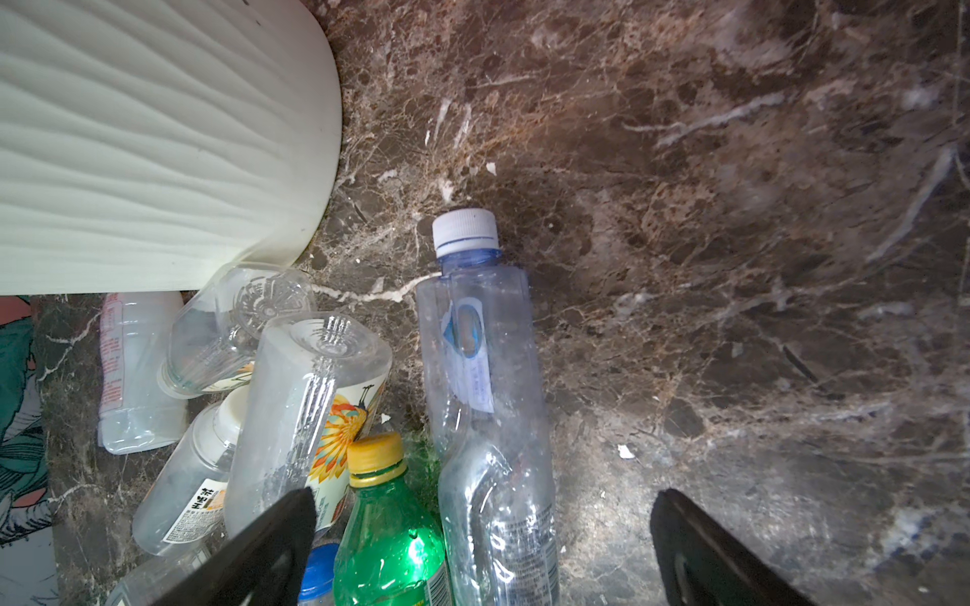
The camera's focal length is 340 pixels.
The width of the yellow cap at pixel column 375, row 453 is 2.9 cm.
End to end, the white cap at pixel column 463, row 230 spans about 3.0 cm.
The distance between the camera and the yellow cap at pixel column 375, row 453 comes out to 18.2 cm.
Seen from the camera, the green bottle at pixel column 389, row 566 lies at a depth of 17.0 cm.
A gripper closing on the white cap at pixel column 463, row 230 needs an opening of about 1.8 cm.
